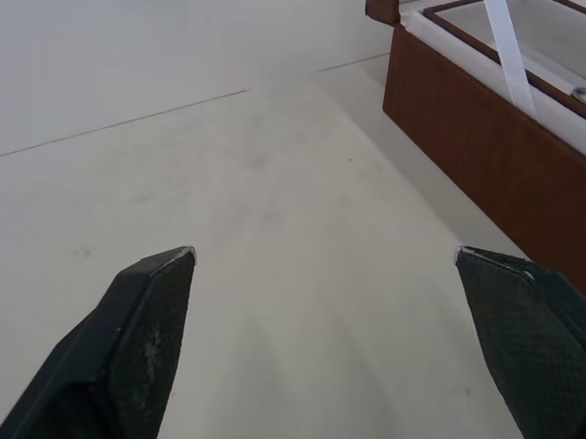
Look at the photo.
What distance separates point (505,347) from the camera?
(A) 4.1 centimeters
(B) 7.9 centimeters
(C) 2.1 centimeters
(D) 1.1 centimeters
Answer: (B) 7.9 centimeters
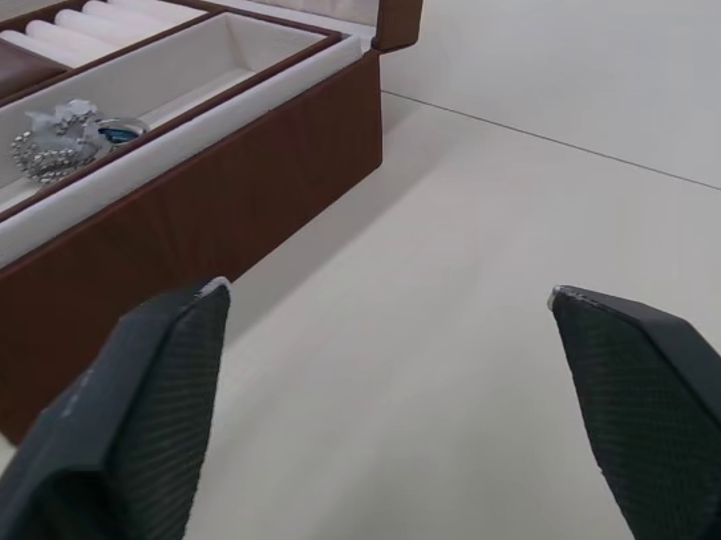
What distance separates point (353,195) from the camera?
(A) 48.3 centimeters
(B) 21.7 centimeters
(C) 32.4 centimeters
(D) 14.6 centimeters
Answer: (B) 21.7 centimeters
